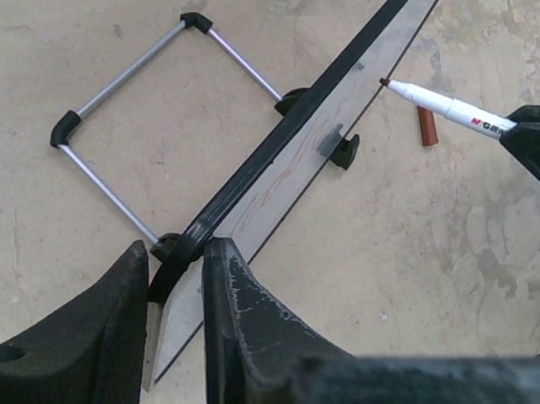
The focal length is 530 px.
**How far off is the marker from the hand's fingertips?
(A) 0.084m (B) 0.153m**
(B)

